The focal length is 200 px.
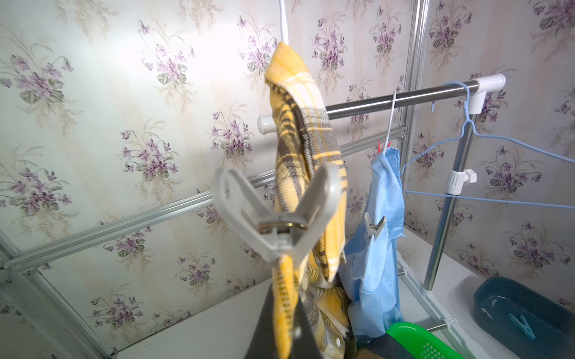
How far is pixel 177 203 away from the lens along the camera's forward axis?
554mm

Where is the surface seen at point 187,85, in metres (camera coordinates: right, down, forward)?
(-0.231, -0.205, 0.480)

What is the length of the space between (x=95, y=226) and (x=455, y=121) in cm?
108.5

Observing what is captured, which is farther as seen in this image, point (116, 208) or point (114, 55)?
point (116, 208)

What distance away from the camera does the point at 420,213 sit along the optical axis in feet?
2.88

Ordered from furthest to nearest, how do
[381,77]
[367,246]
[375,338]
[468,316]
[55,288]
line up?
[381,77] > [468,316] > [55,288] > [375,338] > [367,246]

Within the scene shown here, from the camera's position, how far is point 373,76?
2.262 ft

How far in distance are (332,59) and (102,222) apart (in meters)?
0.75

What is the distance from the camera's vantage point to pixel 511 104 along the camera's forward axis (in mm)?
544

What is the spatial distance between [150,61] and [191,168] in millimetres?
245

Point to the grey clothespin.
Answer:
[277,223]

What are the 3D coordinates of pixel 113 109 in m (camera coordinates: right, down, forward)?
(-0.370, -0.137, 0.435)

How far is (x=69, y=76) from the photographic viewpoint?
391 mm

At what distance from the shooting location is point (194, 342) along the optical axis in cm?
59.6

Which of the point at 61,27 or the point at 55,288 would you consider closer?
the point at 61,27

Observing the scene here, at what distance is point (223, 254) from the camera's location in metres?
0.68

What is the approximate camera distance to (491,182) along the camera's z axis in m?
0.63

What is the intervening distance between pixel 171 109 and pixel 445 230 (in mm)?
713
